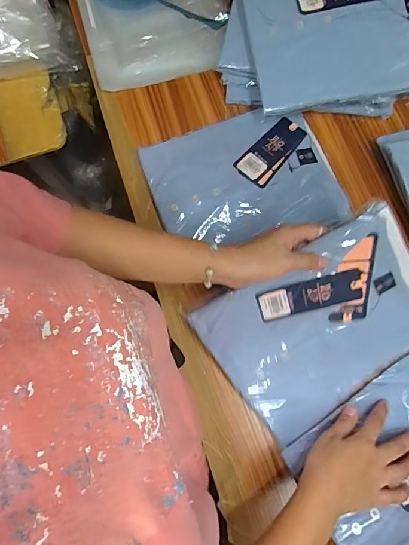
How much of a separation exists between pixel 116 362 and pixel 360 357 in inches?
14.57

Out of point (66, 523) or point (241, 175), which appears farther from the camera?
point (241, 175)

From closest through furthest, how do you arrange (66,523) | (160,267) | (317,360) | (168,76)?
(66,523)
(160,267)
(317,360)
(168,76)

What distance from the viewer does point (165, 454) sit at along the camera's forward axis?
0.242m

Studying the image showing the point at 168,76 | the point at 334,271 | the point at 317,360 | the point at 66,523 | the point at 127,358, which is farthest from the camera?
the point at 168,76

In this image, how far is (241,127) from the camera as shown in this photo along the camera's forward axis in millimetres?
554

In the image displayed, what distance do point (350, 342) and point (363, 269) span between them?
0.109 metres

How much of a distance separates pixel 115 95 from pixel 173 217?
225mm

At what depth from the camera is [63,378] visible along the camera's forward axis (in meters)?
0.203

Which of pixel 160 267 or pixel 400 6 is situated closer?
pixel 160 267

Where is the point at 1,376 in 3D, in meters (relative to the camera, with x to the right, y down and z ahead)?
(-0.094, 0.048, 0.178)

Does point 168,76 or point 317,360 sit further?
point 168,76

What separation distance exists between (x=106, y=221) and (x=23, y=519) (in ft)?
0.841

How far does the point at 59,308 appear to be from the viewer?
0.216 metres

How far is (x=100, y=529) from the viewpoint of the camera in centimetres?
19.6

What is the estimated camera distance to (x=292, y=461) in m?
0.473

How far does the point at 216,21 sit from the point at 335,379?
55.4 cm

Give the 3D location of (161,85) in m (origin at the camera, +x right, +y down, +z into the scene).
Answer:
(-0.069, -0.297, 0.579)

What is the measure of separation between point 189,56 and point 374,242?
416 mm

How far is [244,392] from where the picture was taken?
0.486 metres

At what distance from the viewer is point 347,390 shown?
1.637 feet

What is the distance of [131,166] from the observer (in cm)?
56.8

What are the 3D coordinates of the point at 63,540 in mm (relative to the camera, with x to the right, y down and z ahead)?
(-64, 122, 183)
